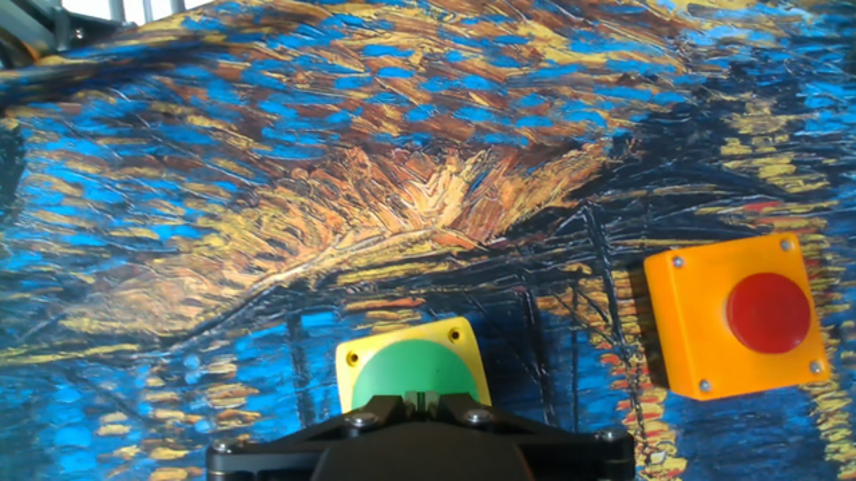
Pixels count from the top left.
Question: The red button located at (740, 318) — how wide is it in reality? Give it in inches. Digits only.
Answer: 1.6

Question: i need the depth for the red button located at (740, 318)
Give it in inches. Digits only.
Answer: 11.4

